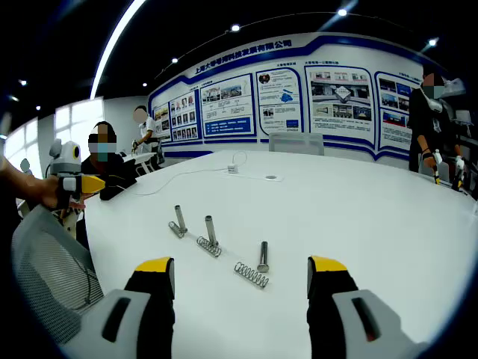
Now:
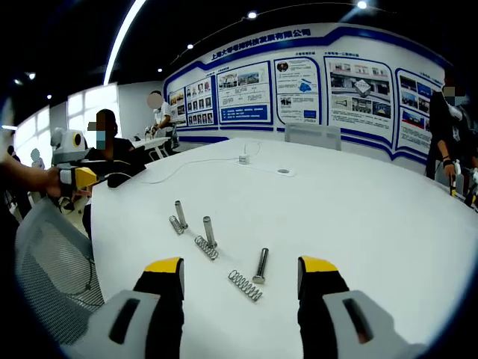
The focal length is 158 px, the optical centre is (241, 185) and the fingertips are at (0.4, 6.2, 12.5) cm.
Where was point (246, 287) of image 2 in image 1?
[253, 276]
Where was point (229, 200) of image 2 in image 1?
[224, 204]
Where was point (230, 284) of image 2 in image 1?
[237, 276]
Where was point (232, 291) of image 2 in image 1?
[239, 281]
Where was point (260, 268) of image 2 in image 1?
[262, 257]
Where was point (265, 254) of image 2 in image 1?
[265, 246]
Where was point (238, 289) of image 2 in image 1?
[245, 279]
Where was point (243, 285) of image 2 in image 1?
[250, 274]
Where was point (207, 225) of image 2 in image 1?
[209, 224]
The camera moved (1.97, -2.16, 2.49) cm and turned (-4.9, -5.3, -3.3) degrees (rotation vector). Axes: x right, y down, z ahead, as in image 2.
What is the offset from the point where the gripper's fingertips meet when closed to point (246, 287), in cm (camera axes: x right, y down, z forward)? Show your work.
In image 1: (253, 276)
Lens distortion: too large to triangulate
Estimated depth ~ 17.4 cm
Right of the camera ~ 0.7 cm
Down from the camera ~ 13.3 cm
Offset = (right, down, depth) - fingertips = (0.7, 13.3, 17.4) - (0.4, 6.2, 12.5) = (0.3, 7.1, 4.9) cm
Between the fingers? no
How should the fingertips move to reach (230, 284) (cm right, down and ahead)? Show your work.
In image 1: (237, 276)
Lens distortion: too large to triangulate
Estimated depth ~ 18.0 cm
Right of the camera ~ -1.5 cm
Down from the camera ~ 13.2 cm
Offset = (right, down, depth) - fingertips = (-1.5, 13.2, 18.0) - (0.4, 6.2, 12.5) = (-1.9, 7.0, 5.5) cm
Between the fingers? no
